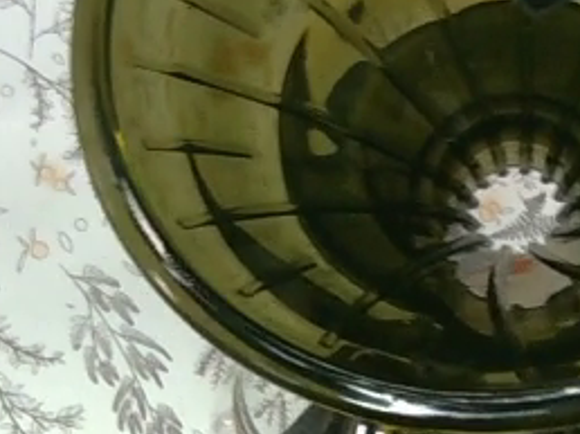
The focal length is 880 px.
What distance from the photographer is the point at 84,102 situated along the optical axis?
11.9 cm

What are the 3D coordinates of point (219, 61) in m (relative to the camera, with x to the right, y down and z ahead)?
(-0.010, -0.023, 0.141)

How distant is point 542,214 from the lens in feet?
1.584

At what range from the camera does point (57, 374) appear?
1.414 feet

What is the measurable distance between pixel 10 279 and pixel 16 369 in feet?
0.142

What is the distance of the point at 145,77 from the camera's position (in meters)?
0.126

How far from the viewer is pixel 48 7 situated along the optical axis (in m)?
0.498

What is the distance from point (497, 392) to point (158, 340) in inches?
14.14

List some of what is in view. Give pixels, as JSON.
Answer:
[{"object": "dripper", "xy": [506, 183]}]

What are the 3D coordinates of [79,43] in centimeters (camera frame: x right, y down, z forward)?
(-2.6, -2.2, 12.1)

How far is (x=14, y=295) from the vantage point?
1.452 feet

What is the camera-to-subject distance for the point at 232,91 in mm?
143

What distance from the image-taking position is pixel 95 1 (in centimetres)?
12.3
